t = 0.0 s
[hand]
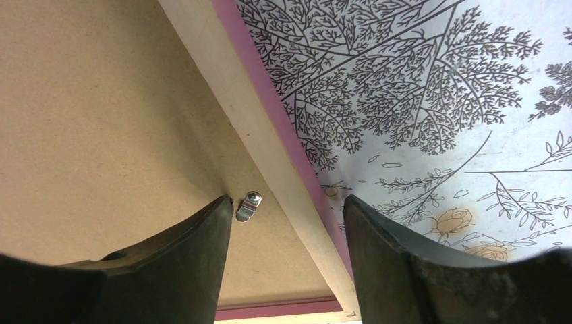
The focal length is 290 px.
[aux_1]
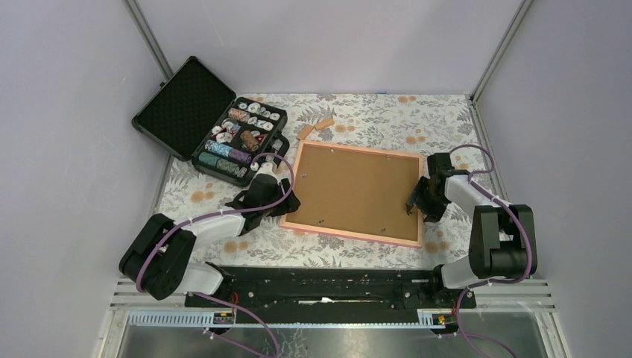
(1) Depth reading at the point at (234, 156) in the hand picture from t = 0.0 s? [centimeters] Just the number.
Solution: 13.2
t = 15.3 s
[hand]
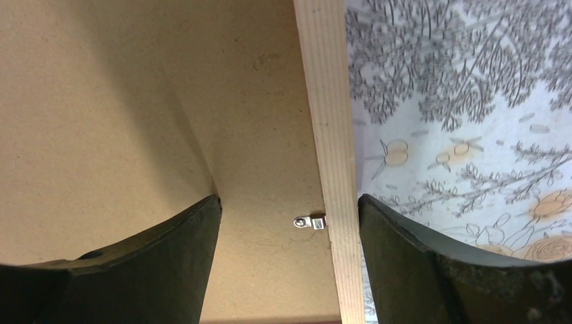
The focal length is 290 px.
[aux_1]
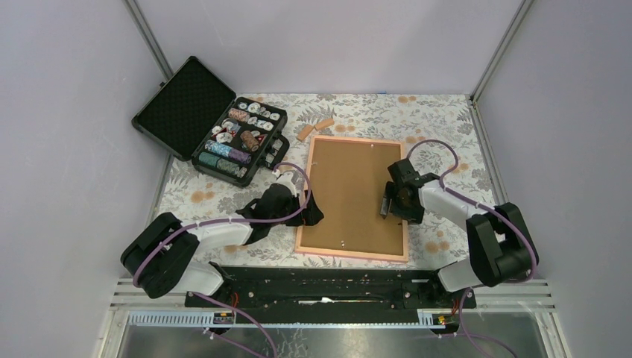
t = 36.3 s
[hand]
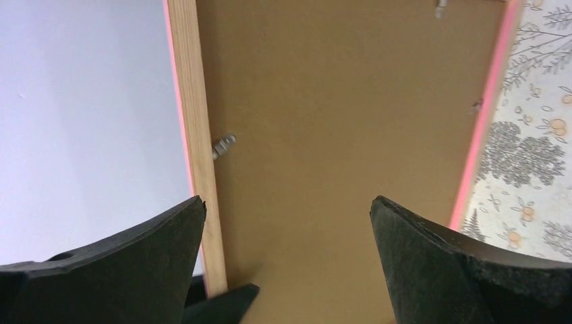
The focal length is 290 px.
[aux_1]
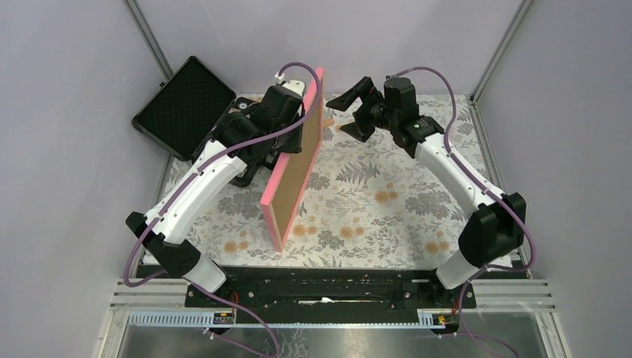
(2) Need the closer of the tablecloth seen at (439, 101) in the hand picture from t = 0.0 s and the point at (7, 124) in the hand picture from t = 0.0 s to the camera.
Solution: tablecloth seen at (439, 101) in the hand picture from t = 0.0 s
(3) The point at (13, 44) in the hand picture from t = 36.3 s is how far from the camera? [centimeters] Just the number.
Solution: 56.3
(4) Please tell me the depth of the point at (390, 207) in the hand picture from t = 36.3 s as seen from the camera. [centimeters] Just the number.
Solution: 12.1
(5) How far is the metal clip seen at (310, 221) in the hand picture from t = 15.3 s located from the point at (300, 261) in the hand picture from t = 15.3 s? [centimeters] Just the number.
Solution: 3.3
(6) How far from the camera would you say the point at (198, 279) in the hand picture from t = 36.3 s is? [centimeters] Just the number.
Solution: 23.3
